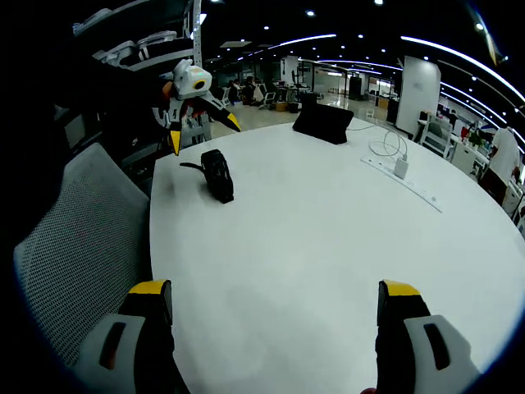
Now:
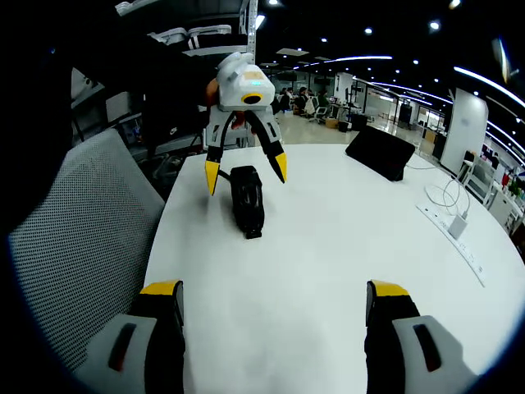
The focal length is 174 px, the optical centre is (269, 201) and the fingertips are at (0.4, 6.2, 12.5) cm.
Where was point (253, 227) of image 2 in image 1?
[226, 194]
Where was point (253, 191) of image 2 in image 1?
[221, 166]
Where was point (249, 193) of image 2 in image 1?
[219, 168]
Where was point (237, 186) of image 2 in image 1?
[209, 166]
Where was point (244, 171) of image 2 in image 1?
[210, 153]
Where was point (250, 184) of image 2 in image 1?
[217, 161]
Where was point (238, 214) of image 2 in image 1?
[213, 187]
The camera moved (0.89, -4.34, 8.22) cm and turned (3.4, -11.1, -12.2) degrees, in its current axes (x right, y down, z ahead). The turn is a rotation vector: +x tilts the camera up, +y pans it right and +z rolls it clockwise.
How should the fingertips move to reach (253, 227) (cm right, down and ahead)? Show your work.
Match in image 1: (226, 194)
Lens distortion: small
With the camera's turn undone = (226, 194) rotated by (-3.4, 11.1, 12.2) degrees = (262, 199)
Disparity in y = 199 - 227 = -28 px
Pixels from centre = 199 - 201 = -2 px
Depth = (focal length * move down - pixels from centre * move ahead) / disparity = (174 * (-4.34) - (-2) * 8.22) / (-28) = (-755.16 - (-16.44)) / (-28) = -738.72 / (-28) = 26.4 cm
Right of the camera = (x - centre x) * depth / focal length = (253 - 269) * 26.4 / 174 = -2.4 cm
Down from the camera = (y - centre y) * depth / focal length = (227 - 201) * 26.4 / 174 = 3.9 cm
From the fingertips = (right, down, depth) - fingertips = (-2.4, 3.9, 26.4) - (0.4, 6.2, 12.5) = (-2.8, -2.3, 13.9) cm
Would closing now pinch that exact spot? no
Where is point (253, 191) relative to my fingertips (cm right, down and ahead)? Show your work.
Match in image 1: (221, 166)
Lens distortion: too large to triangulate
Depth by eye: about 24.9 cm
Right of the camera = (x - centre x) * depth / focal length = (253 - 269) * 24.9 / 174 = -2.3 cm
Down from the camera = (y - centre y) * depth / focal length = (191 - 201) * 24.9 / 174 = -1.4 cm
From the fingertips = (right, down, depth) - fingertips = (-2.3, -1.4, 24.9) - (0.4, 6.2, 12.5) = (-2.7, -7.6, 12.4) cm
Would closing now pinch that exact spot? no
